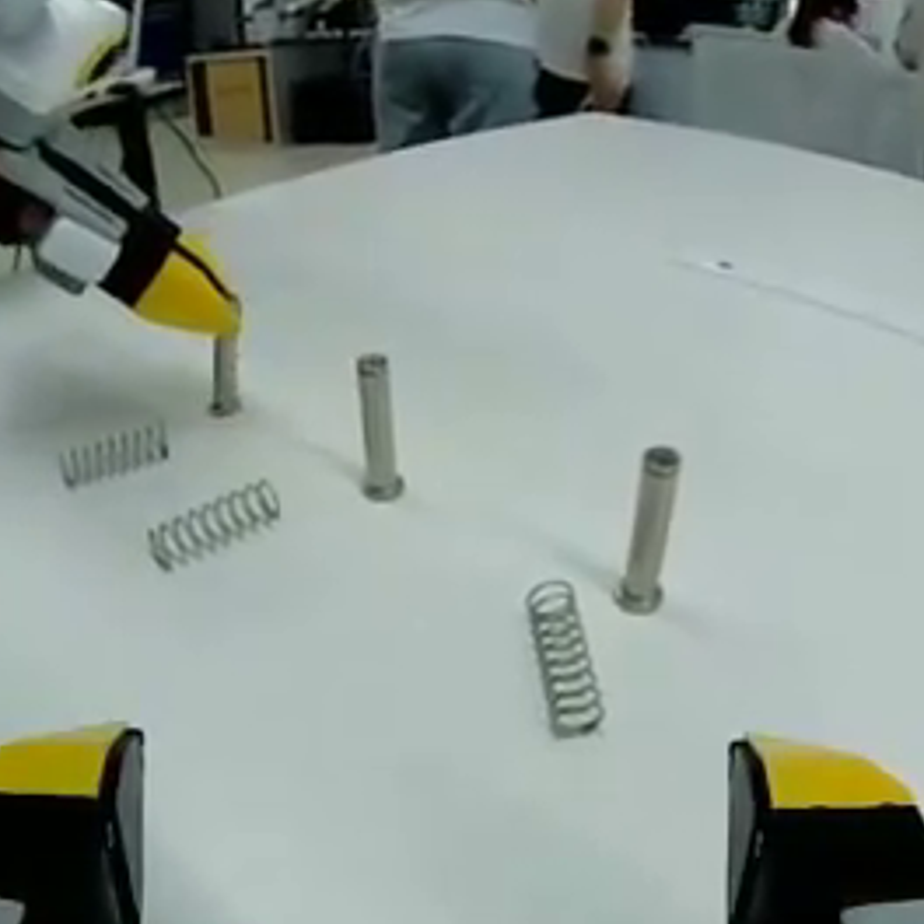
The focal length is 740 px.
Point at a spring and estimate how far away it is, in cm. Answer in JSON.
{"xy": [239, 512], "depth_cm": 29.0}
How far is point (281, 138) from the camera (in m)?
4.545
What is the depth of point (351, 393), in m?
0.368
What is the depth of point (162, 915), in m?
0.148
